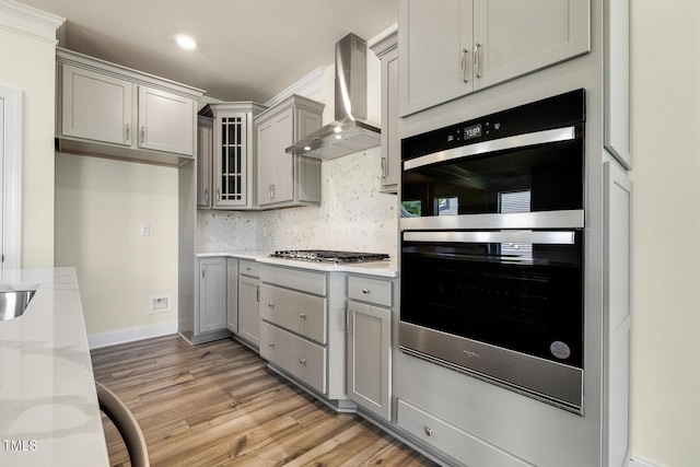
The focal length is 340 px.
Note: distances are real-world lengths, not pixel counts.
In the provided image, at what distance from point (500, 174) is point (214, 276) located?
2914 millimetres

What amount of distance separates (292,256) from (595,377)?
196cm

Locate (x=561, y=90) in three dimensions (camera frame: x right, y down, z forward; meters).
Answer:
(0.76, -0.51, 1.22)

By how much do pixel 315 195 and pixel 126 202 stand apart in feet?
6.26

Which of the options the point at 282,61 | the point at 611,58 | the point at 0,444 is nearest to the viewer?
the point at 0,444

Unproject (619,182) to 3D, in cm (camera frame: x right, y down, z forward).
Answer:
(101, -19, 128)

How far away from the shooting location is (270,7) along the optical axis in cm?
236

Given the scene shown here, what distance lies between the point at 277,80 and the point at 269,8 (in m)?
1.12

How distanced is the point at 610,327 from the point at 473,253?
52 centimetres

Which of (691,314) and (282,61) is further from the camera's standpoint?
(282,61)

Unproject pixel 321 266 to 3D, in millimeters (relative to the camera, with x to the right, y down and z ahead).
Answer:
(-179, 203, 2102)

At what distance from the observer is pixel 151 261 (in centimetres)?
355

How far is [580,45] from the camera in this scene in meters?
1.15

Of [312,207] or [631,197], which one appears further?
[312,207]

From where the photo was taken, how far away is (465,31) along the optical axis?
1.46 meters

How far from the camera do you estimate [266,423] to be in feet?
6.52

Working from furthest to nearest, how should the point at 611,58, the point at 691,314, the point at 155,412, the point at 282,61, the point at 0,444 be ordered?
the point at 282,61, the point at 155,412, the point at 691,314, the point at 611,58, the point at 0,444

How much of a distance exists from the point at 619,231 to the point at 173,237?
3.81 meters

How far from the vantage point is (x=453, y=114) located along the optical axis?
154 cm

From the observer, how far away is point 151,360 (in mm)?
2947

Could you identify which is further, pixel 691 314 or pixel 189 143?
pixel 189 143

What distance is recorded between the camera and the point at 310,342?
2.21 metres

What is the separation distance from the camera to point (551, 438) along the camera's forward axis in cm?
122
